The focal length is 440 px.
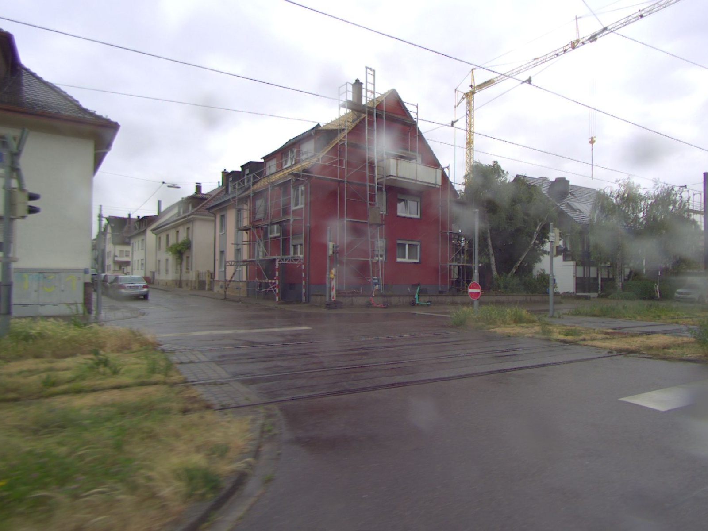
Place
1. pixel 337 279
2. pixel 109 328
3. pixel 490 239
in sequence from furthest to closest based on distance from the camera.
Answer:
pixel 490 239 → pixel 337 279 → pixel 109 328

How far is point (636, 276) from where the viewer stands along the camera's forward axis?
36.1 meters

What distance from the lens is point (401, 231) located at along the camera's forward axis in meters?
26.8

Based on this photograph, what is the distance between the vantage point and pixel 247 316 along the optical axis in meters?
14.5

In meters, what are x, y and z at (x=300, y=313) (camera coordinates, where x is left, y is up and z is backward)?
(2.78, -2.43, -22.84)

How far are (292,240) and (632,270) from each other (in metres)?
34.6

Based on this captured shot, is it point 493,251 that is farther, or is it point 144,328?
point 493,251

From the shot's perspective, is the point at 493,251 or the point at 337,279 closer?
the point at 337,279

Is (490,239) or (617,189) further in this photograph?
(617,189)

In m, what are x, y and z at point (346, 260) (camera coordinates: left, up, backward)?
(0.40, 0.25, -24.46)

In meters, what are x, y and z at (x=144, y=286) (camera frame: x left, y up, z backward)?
(12.69, -1.21, -26.85)

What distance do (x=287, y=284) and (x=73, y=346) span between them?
1700 cm

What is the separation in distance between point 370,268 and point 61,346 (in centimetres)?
1824

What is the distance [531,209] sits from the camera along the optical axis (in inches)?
1166

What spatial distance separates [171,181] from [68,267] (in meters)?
13.2

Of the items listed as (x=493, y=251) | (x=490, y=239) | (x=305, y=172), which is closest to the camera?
(x=305, y=172)

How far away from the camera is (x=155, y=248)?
2166 inches

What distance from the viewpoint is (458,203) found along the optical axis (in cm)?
3006

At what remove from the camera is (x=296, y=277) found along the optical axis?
2429 cm

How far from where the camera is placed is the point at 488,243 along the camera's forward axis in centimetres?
2909

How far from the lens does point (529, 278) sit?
1145 inches

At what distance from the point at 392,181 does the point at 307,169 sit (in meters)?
6.27

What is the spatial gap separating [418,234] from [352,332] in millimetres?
17375
